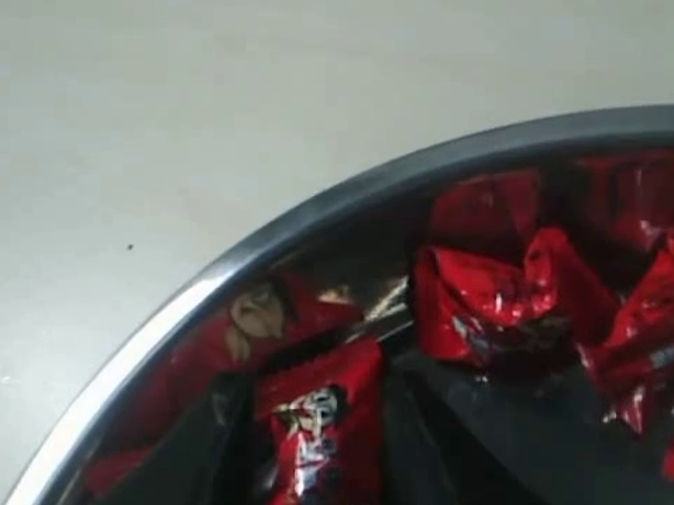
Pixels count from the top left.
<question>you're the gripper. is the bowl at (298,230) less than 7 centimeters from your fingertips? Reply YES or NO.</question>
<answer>YES</answer>
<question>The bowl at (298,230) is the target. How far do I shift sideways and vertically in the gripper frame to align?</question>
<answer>0.4 centimeters to the left, 2.5 centimeters up</answer>
